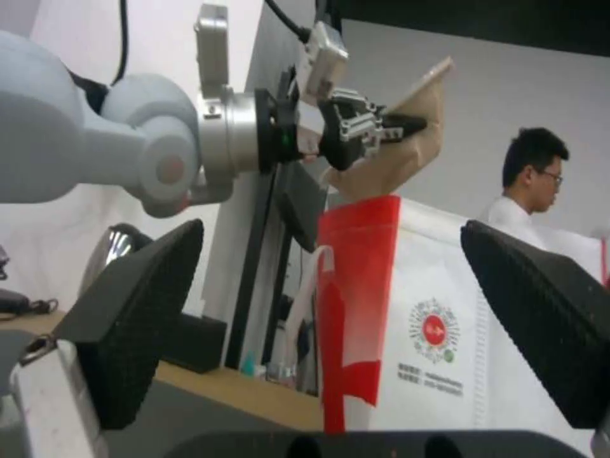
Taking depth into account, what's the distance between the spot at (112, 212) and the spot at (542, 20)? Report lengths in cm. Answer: around 372.7 cm
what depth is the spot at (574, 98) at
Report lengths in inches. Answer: around 110.5 in
